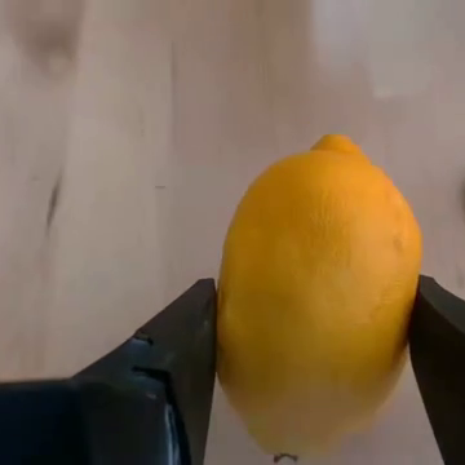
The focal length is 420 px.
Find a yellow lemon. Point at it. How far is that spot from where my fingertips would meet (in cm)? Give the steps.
Where the fingertips would meet: pixel (309, 302), depth ~ 10.9 cm
Yellow lemon: pixel (322, 265), depth ~ 8.7 cm
Ahead = object depth - fingertip depth = 8.7 - 10.9 = -2.2 cm
Right of the fingertips ~ 0.0 cm
Down from the fingertips ~ -1.1 cm
Total distance = sqrt(ahead**2 + right**2 + down**2) = sqrt((-2.2)**2 + 0.0**2 + (-1.1)**2) = 2.5 cm
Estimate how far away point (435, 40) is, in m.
0.201
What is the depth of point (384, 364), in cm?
9.1
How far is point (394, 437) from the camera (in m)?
0.142
